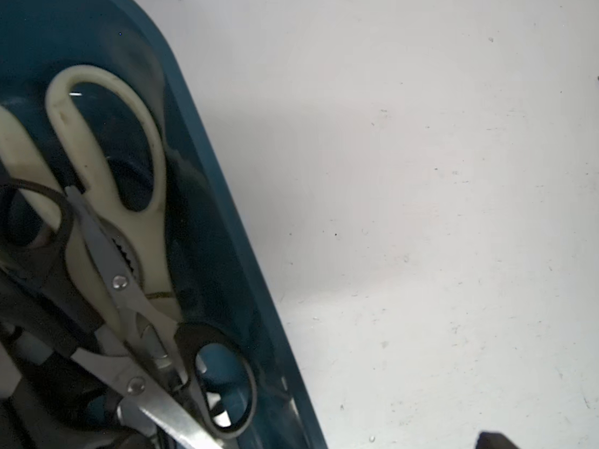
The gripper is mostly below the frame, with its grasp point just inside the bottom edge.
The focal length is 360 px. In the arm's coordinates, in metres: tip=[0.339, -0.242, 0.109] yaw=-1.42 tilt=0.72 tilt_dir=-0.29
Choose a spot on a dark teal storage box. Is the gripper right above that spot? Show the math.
Dark teal storage box: at (293, 374)
Going straight down, the gripper lands at: (264, 398)
Error right in the image ≈ 0.004 m
Error up in the image ≈ 0.013 m
Image right, in the arm's axes = (cos(yaw), sin(yaw)) = (cos(-1.42), sin(-1.42)) = (0.150, -0.989)
Image up, in the arm's axes = (-sin(yaw), cos(yaw)) = (0.989, 0.150)
Move = error right * image right + error up * image up = 0.004 * (0.150, -0.989) + 0.013 * (0.989, 0.150) = (0.013, -0.002) m
New position = tip + move = (0.339, -0.242) + (0.013, -0.002) = (0.352, -0.244) m
Length of the move = sqrt(0.013^2 + (-0.002)^2) = 0.013 m
Lined up (within 0.02 m)? 0.013 < 0.02, so yes
